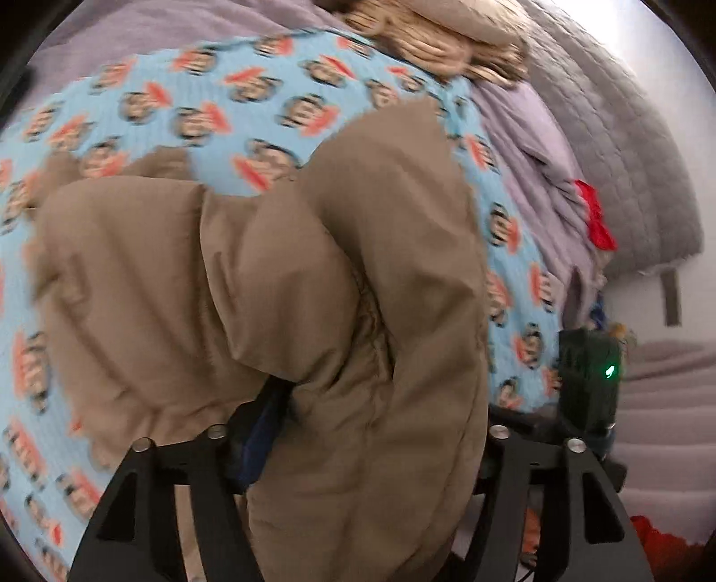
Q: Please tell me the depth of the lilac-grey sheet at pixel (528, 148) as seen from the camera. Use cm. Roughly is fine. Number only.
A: 44
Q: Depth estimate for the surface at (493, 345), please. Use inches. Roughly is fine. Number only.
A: 15
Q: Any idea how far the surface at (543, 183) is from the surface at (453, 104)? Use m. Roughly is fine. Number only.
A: 0.26
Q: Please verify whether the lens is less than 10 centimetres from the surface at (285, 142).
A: Nope.
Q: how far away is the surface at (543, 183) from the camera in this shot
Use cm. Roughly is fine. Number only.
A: 46
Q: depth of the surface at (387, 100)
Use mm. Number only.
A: 347
